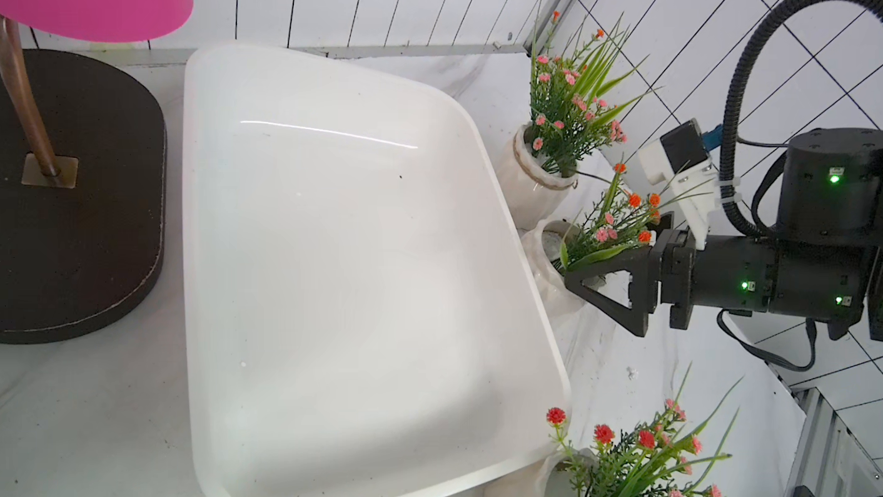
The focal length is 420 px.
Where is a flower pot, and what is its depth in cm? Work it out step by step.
Pixel: (531, 188)
Opposite edges: (498, 153), (553, 209)
Apparent size = sqrt((553 - 498)**2 + (209 - 153)**2) = 78 px
Physical size ~ 8.6 cm
Distance = focal length * physical size / apparent size = 420 * 8.6 / 78 = 46.3 cm
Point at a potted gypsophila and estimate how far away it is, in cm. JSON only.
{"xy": [573, 123], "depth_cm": 43.8}
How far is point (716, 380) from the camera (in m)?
0.552
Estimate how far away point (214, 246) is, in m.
0.309
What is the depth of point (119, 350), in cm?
26.7
